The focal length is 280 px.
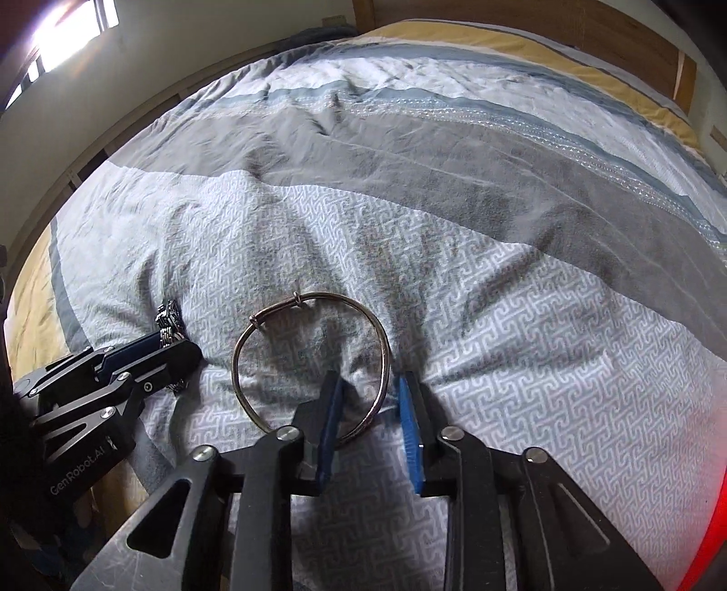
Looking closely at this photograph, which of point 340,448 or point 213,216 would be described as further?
point 213,216

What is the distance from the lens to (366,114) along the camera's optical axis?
232 mm

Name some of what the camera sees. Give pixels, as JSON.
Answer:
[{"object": "chain bracelet", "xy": [169, 323]}, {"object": "bangle", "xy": [314, 364]}]

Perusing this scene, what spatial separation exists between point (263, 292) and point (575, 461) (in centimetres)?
15.2

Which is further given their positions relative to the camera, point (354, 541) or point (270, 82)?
point (270, 82)

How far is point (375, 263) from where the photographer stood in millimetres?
124

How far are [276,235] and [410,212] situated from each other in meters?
0.071

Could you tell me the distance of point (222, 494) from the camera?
5.8cm

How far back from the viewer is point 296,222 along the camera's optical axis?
0.144 m

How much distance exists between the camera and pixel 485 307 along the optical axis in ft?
0.353

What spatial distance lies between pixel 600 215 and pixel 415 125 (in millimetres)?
166

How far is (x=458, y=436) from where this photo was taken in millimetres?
74

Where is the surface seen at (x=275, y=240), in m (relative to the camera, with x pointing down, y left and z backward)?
(-0.037, 0.050, -0.139)

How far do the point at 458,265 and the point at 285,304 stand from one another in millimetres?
77

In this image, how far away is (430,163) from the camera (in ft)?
0.538

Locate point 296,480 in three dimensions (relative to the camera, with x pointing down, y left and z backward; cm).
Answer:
(4.4, 1.9, -6.2)

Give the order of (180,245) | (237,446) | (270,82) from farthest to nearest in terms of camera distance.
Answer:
(270,82) → (180,245) → (237,446)

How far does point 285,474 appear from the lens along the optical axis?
62 mm
